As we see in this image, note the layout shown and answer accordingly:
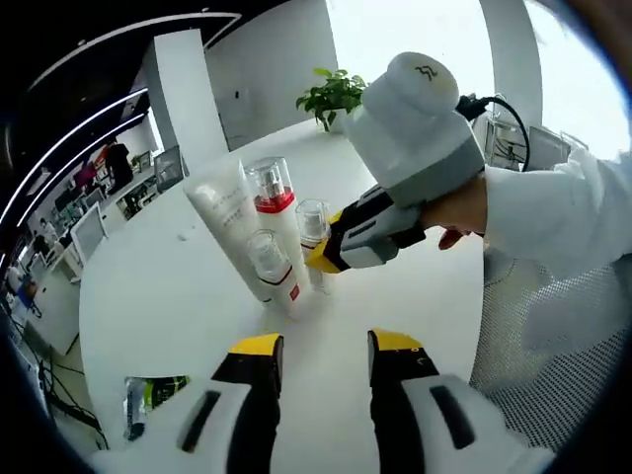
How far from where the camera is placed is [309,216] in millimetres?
190

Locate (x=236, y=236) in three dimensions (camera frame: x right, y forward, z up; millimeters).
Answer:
(-72, 171, 1)

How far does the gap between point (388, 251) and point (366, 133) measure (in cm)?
8.3

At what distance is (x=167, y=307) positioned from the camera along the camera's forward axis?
272 millimetres

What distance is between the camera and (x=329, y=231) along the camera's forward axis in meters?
0.211

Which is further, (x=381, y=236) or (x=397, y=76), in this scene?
(x=381, y=236)

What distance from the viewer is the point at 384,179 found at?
0.107 meters

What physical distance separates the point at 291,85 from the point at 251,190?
9.204ft

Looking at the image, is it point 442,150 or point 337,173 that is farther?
point 337,173

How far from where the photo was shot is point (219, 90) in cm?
256.1

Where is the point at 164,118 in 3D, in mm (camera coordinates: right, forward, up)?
(-2027, 1821, 1545)

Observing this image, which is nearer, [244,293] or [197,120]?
[244,293]

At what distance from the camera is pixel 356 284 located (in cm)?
26.3

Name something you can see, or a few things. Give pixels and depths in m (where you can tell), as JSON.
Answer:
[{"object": "round white table", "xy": [148, 286], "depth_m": 0.316}, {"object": "potted plant", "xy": [333, 96], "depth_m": 0.795}, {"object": "red-collared pump bottle", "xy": [274, 200], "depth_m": 0.204}, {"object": "white sleeve", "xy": [563, 212]}, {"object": "small clear-capped bottle", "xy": [313, 223]}, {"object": "clear cap", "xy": [270, 265]}]

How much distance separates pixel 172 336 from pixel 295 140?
3.106 ft

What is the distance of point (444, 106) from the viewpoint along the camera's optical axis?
0.068 meters

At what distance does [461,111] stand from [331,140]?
82.7 cm

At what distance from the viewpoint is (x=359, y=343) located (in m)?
0.203
